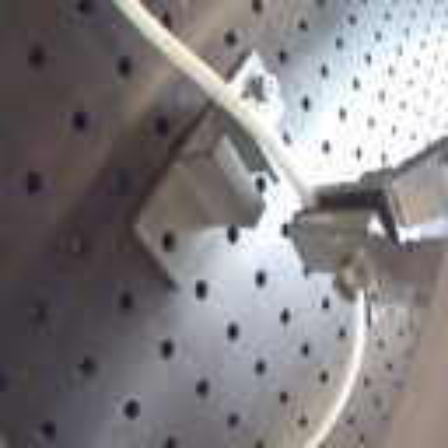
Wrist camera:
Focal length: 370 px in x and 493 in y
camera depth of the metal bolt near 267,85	171 mm
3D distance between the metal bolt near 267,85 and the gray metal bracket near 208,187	54 mm
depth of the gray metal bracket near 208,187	144 mm
